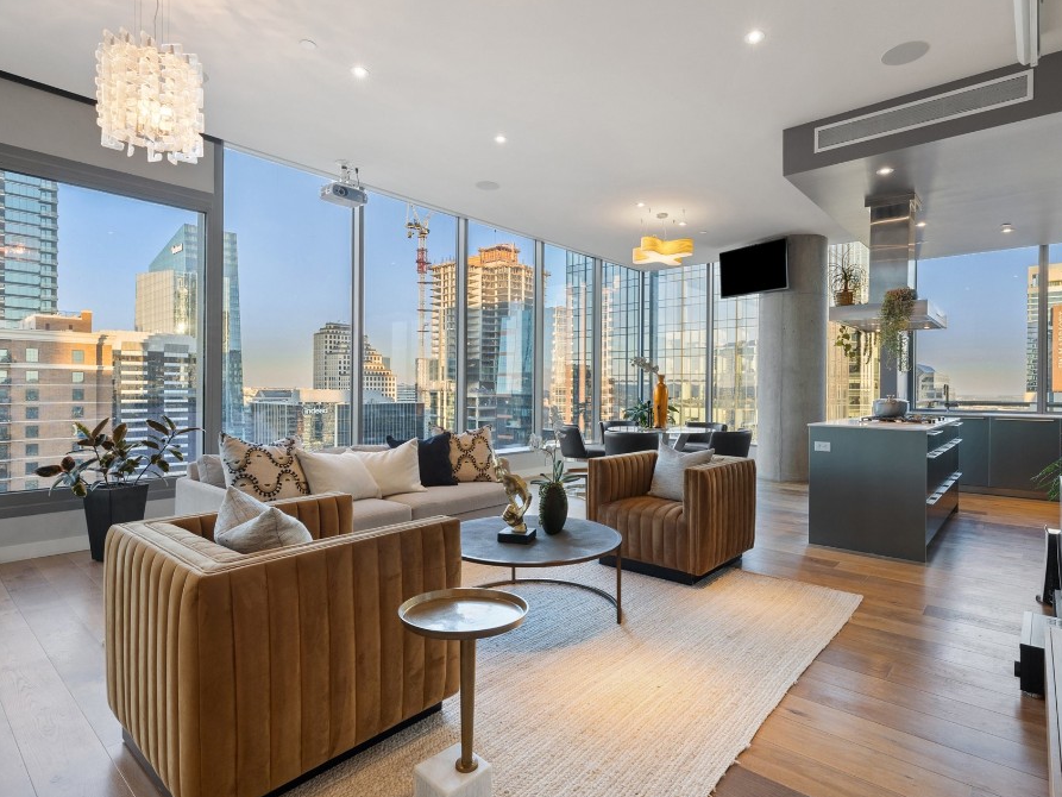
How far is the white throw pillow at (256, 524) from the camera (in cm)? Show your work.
Edges: (223, 497), (312, 540)
Physical span ≈ 30.2 cm
Span in pixels = sqrt((312 - 223)^2 + (540 - 497)^2) = 99 px
Focal length ≈ 580 px
Distance = focal length * physical span / span in pixels = 580 * 30.2 / 99 = 176.9 cm
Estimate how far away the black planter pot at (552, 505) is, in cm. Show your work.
Edges: (553, 481), (553, 535)
Physical span ≈ 27.5 cm
Span in pixels = 535 - 481 = 54 px
Distance = focal length * physical span / span in pixels = 580 * 27.5 / 54 = 295.4 cm
